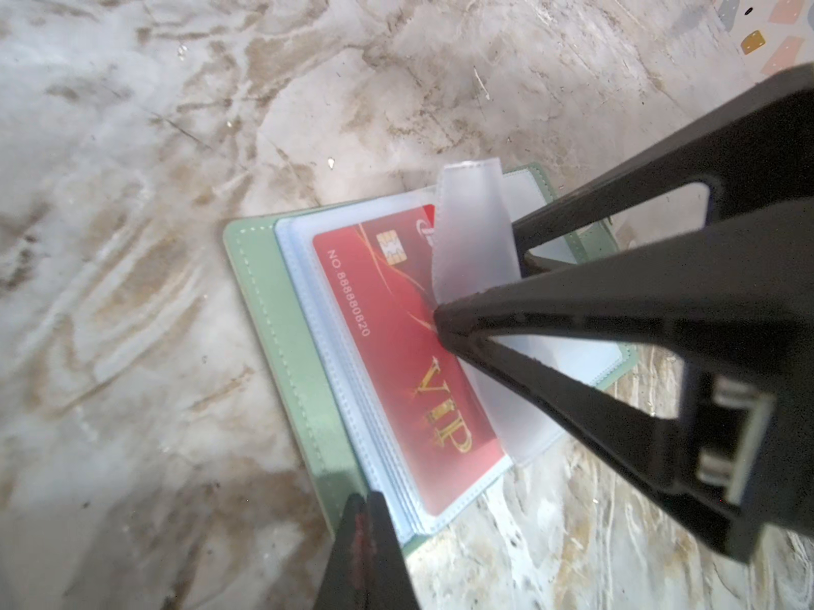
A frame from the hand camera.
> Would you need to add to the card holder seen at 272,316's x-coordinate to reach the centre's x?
yes
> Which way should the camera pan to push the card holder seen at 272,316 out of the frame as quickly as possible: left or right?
right
